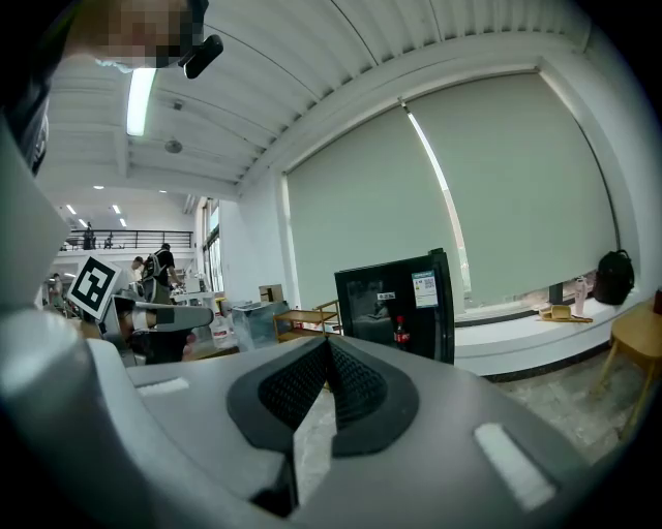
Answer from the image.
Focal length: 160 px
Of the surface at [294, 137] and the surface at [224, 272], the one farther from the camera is the surface at [224, 272].
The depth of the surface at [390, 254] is 1.3 metres.
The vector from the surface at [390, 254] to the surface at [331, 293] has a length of 0.8 metres.
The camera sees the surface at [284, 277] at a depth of 1.8 metres.
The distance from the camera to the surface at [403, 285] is 0.5 metres.
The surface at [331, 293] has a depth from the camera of 1.7 metres.
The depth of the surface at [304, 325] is 1.8 metres.
